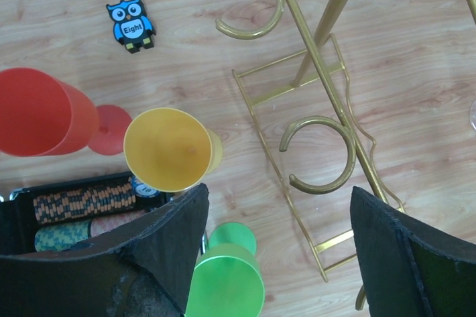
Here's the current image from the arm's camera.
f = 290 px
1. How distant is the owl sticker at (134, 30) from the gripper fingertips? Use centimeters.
39.2 centimeters.
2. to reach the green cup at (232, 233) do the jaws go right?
No.
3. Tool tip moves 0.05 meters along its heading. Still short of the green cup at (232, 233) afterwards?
Yes.
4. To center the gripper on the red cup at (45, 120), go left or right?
Left.
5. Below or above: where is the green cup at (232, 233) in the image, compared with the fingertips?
Below.
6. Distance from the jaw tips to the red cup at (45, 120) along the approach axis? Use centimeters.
15.9 centimeters.
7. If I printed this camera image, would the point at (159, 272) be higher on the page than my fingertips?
No.
